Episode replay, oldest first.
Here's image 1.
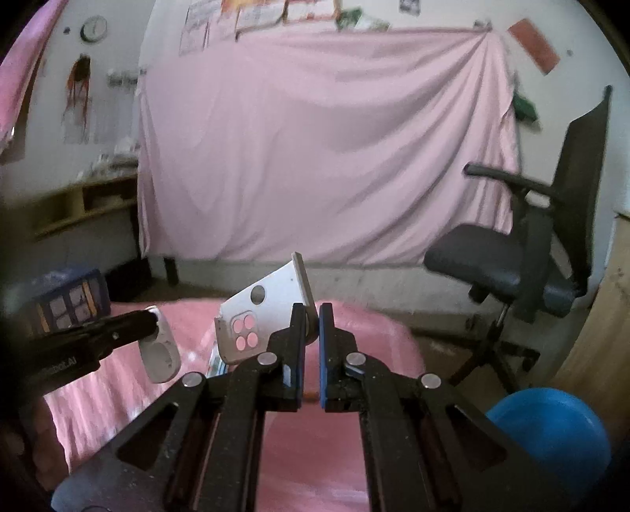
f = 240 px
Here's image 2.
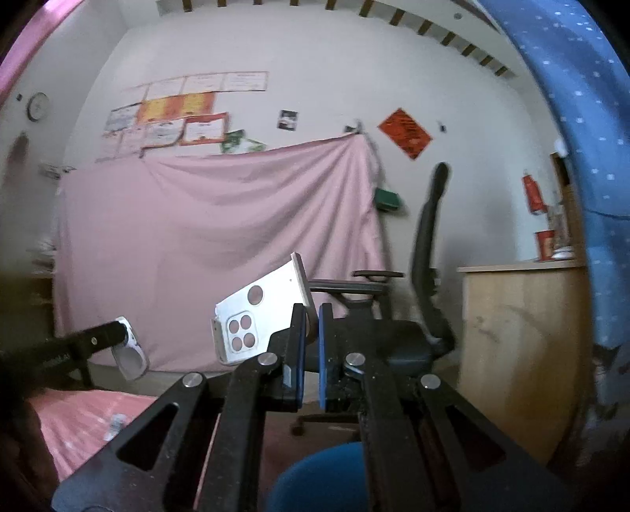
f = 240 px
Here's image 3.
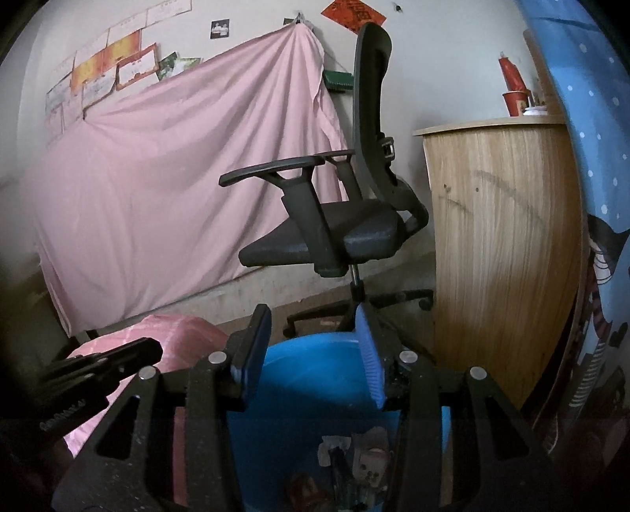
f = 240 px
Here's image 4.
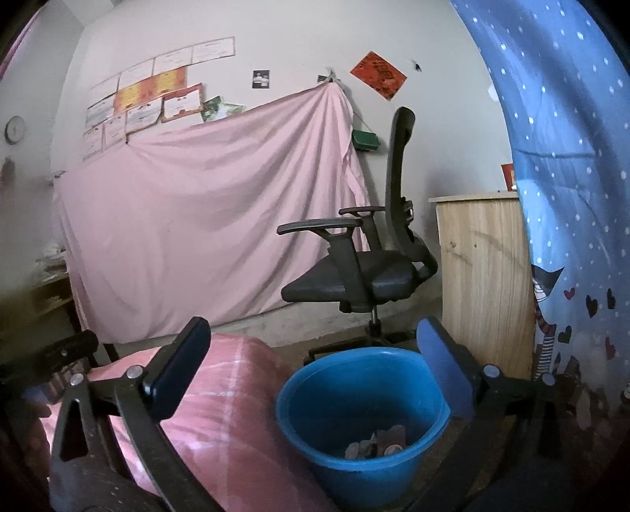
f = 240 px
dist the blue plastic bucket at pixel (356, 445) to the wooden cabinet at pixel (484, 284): 48.7 cm
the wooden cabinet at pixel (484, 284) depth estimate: 48.2 cm
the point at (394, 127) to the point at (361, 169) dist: 65.2 cm
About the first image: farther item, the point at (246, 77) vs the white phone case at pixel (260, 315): The point at (246, 77)
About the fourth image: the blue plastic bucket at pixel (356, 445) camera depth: 39.6 cm
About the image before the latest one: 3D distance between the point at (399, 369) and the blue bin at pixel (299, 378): 28.0 cm
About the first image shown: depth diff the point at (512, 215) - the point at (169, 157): -34.9 cm
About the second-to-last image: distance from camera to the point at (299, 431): 31.6 cm
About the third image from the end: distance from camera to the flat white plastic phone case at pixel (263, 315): 12.8 cm
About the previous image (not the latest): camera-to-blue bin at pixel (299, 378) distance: 30.8 cm
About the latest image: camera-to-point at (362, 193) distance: 118.0 cm
